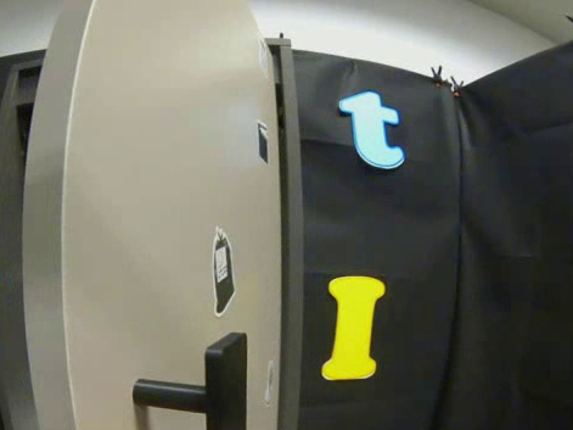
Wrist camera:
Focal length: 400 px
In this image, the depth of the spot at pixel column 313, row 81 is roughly 1.040 meters.
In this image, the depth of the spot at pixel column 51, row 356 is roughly 0.081 meters.
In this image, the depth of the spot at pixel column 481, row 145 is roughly 1.077 meters.
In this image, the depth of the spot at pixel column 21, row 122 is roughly 0.425 meters.
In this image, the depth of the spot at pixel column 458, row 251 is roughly 1.043 meters.
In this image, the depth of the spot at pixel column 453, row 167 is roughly 1.100 meters.
